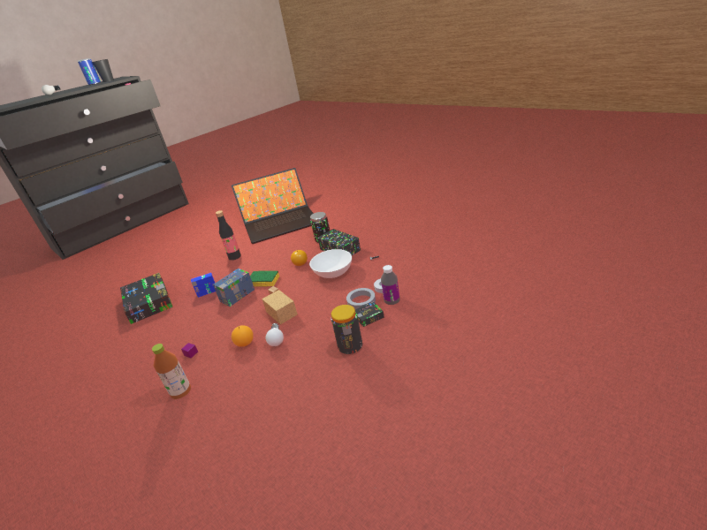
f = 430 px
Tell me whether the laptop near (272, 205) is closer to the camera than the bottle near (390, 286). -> No.
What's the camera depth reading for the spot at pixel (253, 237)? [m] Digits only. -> 2.12
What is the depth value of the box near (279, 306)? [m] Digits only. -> 1.50
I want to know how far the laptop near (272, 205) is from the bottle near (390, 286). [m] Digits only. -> 1.08
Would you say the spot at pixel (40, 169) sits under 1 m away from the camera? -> No.
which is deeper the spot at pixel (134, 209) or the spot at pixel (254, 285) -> spot at pixel (134, 209)
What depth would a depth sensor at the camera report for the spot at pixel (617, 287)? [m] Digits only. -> 1.40
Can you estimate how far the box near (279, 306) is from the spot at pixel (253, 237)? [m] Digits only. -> 0.73
